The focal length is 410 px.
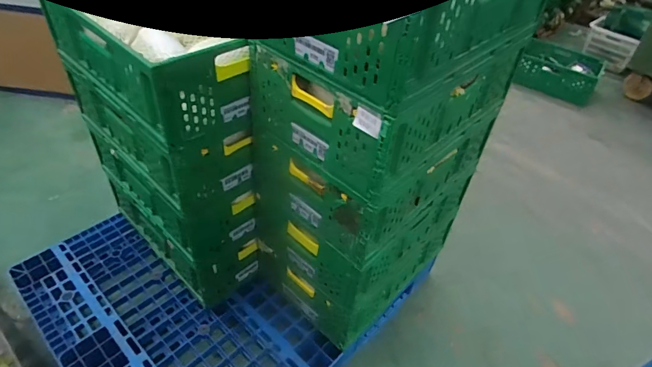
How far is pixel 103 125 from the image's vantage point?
1.17 m

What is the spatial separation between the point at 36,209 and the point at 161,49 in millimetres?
1350

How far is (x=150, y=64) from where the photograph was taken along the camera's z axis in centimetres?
77.2

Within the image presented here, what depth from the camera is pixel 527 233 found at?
2.05 metres

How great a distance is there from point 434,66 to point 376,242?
0.44m

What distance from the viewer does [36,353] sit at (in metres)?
1.28

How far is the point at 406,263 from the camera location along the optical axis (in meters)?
1.30

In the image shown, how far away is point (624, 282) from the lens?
5.713 ft

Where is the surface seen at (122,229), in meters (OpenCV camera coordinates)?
(-0.774, 0.175, 1.546)

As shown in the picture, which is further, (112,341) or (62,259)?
(62,259)

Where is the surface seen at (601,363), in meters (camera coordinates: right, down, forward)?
(1.070, 0.701, 1.582)

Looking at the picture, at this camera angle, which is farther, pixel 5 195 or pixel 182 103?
pixel 5 195

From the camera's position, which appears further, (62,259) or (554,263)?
(554,263)

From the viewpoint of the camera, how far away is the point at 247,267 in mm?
1404

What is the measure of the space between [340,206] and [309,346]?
1.917ft

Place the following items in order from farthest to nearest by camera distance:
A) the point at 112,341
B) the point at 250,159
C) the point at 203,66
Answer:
1. the point at 112,341
2. the point at 250,159
3. the point at 203,66

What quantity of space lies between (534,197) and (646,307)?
2.229 feet

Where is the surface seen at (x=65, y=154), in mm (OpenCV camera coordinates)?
(-1280, -142, 2003)

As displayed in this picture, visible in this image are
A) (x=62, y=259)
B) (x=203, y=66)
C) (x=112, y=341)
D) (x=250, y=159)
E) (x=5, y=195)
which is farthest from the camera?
(x=5, y=195)

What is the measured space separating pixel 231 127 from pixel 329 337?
711mm

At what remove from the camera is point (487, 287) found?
5.047 ft

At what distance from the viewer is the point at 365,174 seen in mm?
805

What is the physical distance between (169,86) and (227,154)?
0.828ft
